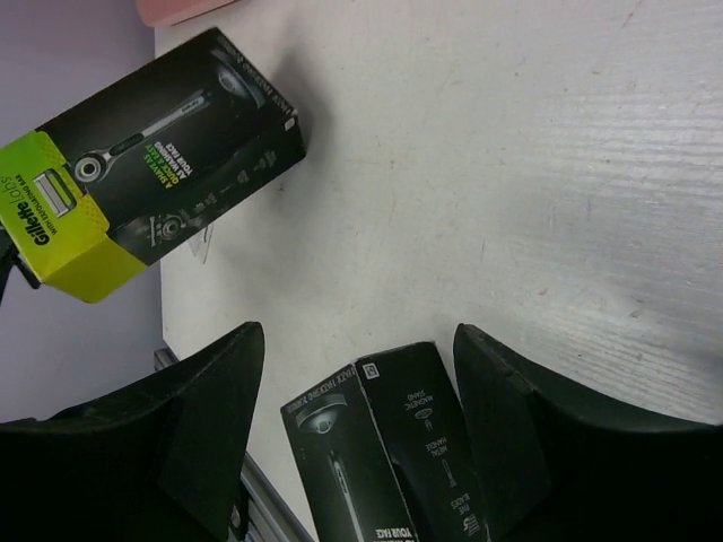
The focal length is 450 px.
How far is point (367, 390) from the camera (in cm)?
20.7
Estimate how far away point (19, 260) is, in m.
0.299
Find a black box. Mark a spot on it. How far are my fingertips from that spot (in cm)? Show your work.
Where the fingertips would meet: at (350, 325), depth ≈ 14.9 cm
Black box: at (106, 186), depth ≈ 25.4 cm
Forward = object depth − fingertip depth = 25.4 − 14.9 = 10.5 cm
Right of the fingertips ≈ -14.2 cm
Down from the fingertips ≈ -6.6 cm
Distance = √(forward² + right² + down²) = √(10.5² + (-14.2)² + (-6.6)²) = 18.9 cm
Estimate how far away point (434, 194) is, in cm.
23.4
